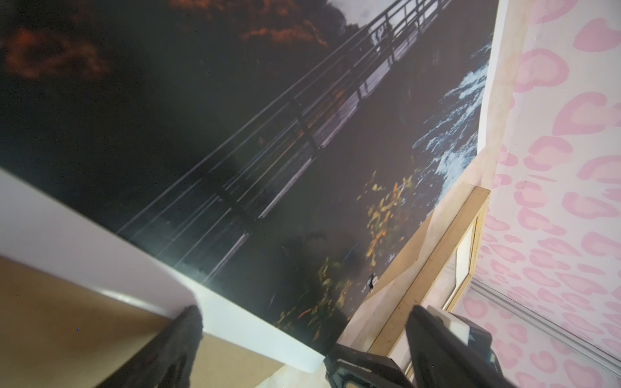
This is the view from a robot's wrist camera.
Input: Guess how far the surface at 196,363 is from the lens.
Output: around 107 millimeters
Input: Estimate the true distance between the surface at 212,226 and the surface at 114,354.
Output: around 56 millimeters
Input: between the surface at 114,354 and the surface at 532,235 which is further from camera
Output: the surface at 532,235
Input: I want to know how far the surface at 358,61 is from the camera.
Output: around 101 millimeters
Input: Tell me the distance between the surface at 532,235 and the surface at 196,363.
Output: around 693 millimeters
